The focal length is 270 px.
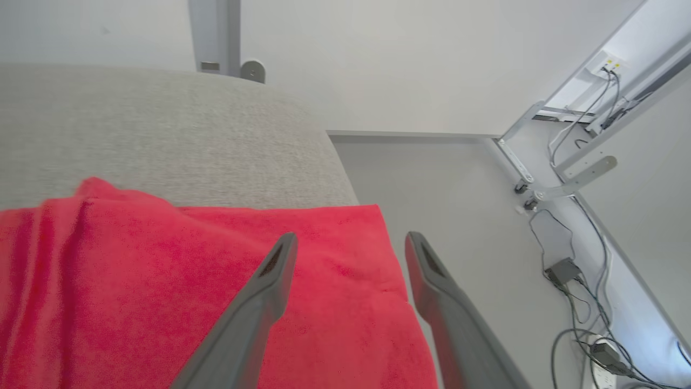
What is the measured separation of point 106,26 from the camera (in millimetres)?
327

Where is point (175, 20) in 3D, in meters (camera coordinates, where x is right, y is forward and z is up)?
(-0.236, 0.357, 0.238)

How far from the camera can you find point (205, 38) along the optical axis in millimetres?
395

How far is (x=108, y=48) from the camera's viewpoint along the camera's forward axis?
1.139 ft

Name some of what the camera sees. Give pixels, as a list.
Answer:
- pale floor (459, 195)
- garment (162, 281)

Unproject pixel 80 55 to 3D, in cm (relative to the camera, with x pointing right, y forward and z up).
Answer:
(-35.8, 33.8, 18.4)

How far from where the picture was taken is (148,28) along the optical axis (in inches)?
13.82

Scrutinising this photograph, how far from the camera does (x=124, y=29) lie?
13.33 inches

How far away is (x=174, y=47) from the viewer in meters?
0.38

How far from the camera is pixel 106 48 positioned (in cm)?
34.5

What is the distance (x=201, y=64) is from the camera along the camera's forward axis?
0.42 m
